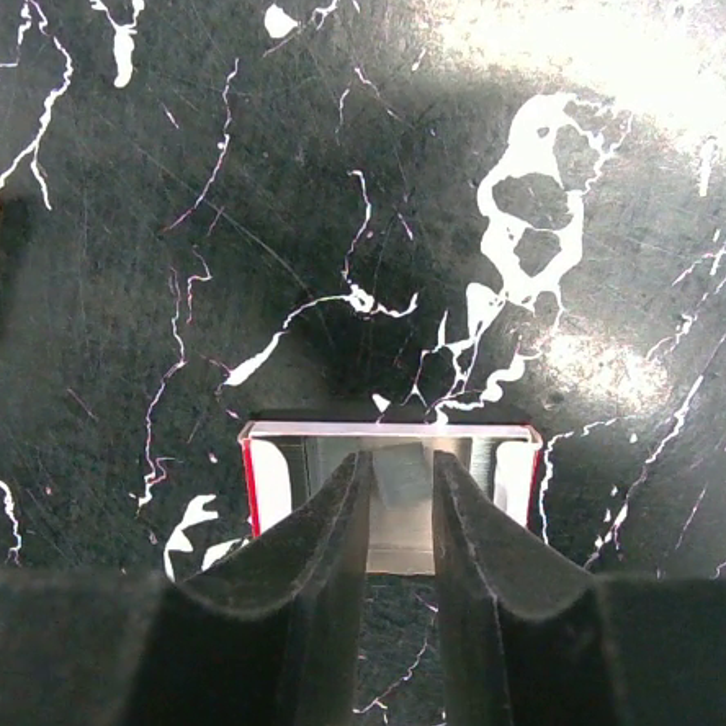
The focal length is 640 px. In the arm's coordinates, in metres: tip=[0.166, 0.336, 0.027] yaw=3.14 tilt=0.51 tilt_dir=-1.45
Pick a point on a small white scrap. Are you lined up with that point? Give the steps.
Small white scrap: at (280, 23)
Where the gripper would land: (402, 454)
Gap right in the image ≈ -0.024 m
Gap up in the image ≈ 0.094 m
Image right, in the arm's axes = (cos(yaw), sin(yaw)) = (cos(3.14), sin(3.14)) = (-1.000, 0.002)
Image up, in the arm's axes = (-sin(yaw), cos(yaw)) = (-0.002, -1.000)
Move = gap right · image right + gap up · image up = -0.024 · (-1.000, 0.002) + 0.094 · (-0.002, -1.000) = (0.024, -0.094) m
Goal = tip + move = (0.166, 0.336) + (0.024, -0.094) = (0.190, 0.242) m
Length of the move = √(0.024² + (-0.094)²) = 0.097 m
Lined up (within 0.02 m)? 0.097 ≥ 0.02, so no
